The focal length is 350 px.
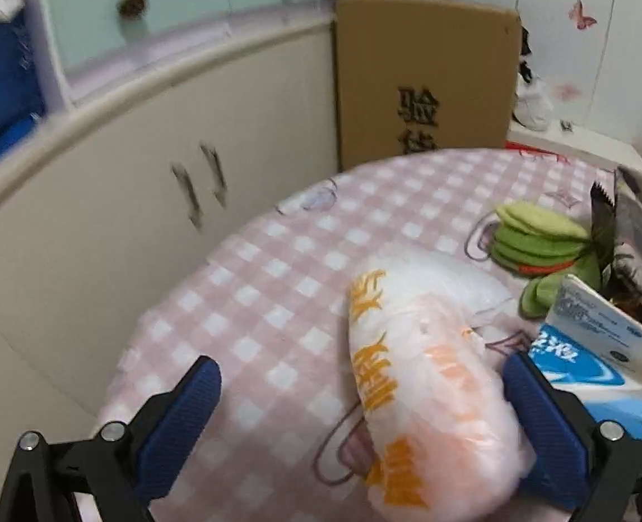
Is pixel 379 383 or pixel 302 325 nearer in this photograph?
pixel 379 383

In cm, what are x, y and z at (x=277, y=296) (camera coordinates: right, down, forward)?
(-2.4, 1.9, 18.5)

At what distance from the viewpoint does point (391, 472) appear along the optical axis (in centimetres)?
8.4

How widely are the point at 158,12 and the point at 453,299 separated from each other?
61.9 centimetres

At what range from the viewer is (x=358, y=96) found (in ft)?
2.699

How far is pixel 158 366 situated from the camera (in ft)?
0.519

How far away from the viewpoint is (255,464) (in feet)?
0.401

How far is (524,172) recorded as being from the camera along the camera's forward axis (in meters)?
0.256

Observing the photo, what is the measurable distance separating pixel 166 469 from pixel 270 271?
136mm

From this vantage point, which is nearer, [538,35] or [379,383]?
[379,383]

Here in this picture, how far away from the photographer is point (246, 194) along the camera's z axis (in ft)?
2.183

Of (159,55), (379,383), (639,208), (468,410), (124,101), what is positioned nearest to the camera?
(468,410)

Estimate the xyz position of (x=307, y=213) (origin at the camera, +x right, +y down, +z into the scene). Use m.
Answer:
(-0.010, -0.032, 0.235)

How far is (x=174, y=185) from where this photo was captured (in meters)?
0.491

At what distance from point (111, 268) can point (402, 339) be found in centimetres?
44.5

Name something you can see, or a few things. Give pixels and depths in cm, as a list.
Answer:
- round table [255,334]: 16.9 cm
- brown cardboard box [424,70]: 69.6 cm

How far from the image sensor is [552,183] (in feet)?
0.795

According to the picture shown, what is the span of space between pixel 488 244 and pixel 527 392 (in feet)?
0.435
